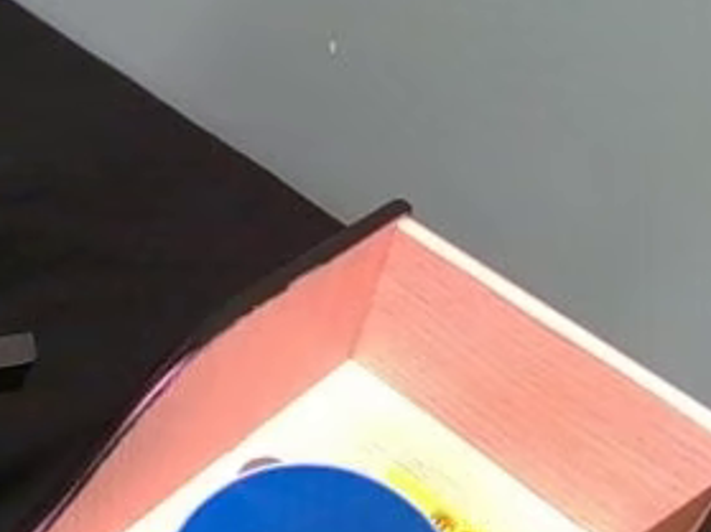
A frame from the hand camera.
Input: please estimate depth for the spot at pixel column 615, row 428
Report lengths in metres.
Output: 0.26 m
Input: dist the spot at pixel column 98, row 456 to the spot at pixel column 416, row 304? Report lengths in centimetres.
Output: 10 cm
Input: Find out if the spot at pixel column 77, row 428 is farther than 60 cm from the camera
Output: No
